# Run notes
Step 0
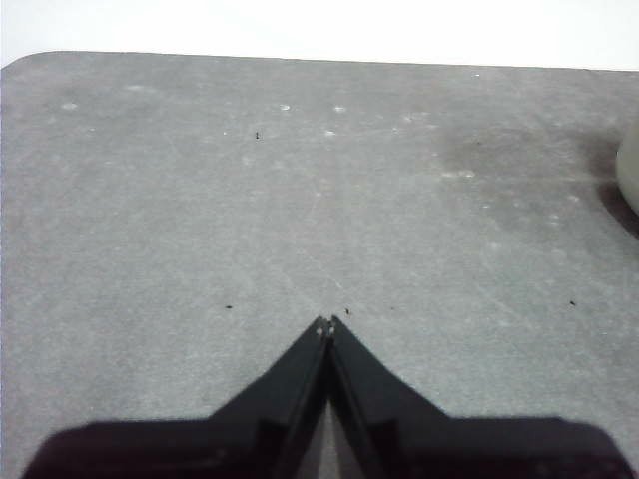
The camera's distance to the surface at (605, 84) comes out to 664 millimetres.
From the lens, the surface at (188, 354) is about 248 millimetres away.
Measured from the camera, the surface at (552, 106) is 578 millimetres away.
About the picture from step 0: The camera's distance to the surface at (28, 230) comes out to 325 millimetres.
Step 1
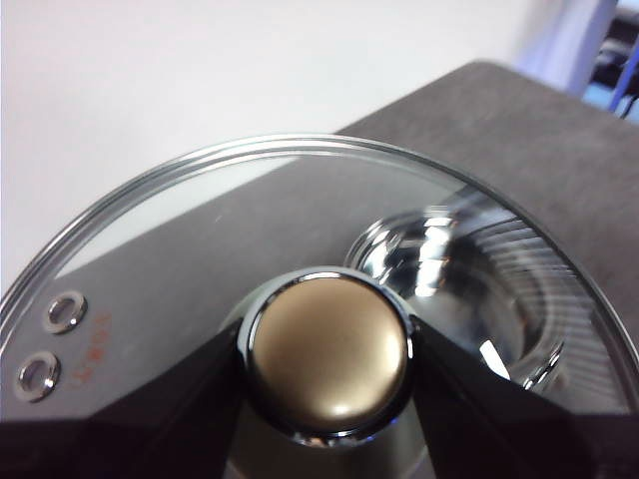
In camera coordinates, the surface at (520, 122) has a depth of 890 millimetres.
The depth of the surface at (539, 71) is 1290 millimetres.
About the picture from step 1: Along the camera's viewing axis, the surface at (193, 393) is 93 millimetres out.
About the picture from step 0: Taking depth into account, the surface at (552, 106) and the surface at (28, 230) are 583 millimetres apart.
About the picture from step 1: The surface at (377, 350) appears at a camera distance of 110 millimetres.
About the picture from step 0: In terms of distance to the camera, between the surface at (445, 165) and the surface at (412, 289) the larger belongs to the surface at (445, 165).
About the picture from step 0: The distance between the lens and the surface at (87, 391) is 227 millimetres.
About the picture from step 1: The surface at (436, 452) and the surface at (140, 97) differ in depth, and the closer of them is the surface at (436, 452).
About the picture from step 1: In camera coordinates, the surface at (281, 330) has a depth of 112 millimetres.
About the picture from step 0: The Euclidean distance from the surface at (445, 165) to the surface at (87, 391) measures 349 millimetres.
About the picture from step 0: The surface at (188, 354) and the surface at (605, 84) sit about 700 millimetres from each other.
